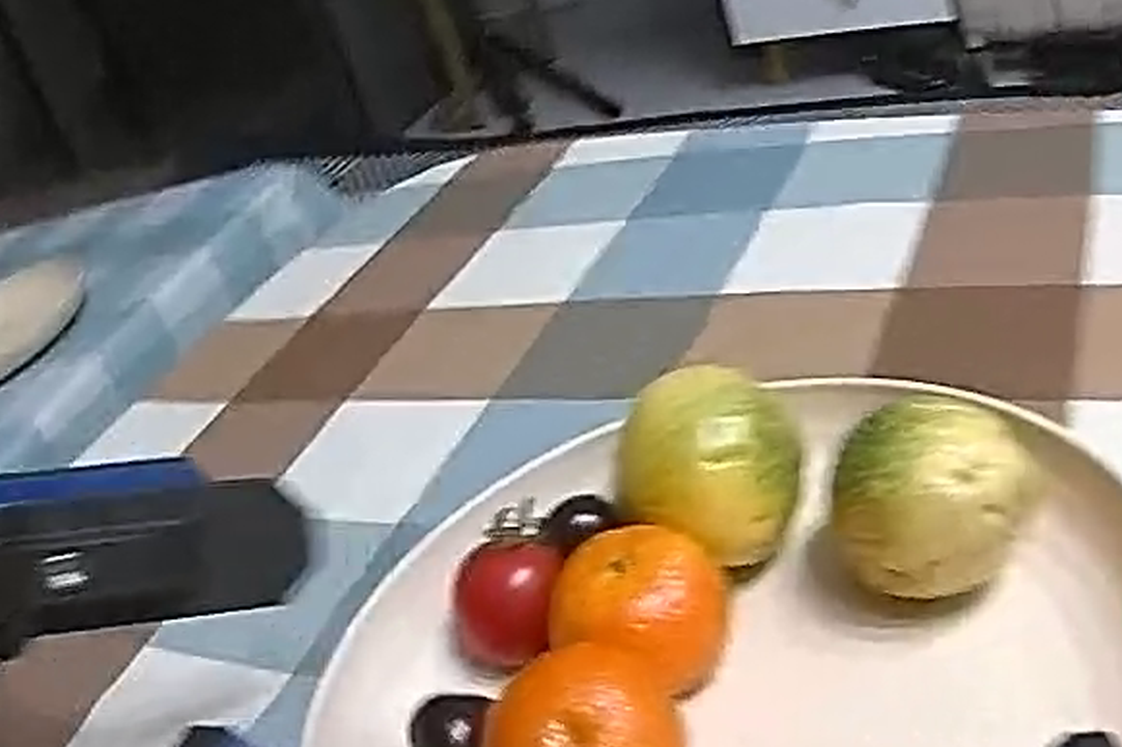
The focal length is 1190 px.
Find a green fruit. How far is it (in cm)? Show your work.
Location: (707, 450)
Edges: (628, 418), (796, 501)
Size in pixels = √((796 - 628)² + (501 - 418)²) = 187 px
Actual size ≈ 4.6 cm
Depth = focal length · actual size / size in pixels = 1190 · 4.6 / 187 = 29.3 cm
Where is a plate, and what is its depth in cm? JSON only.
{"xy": [10, 321], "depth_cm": 87.4}
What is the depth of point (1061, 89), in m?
1.608
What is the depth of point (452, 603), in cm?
29.2
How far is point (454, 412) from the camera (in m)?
0.415
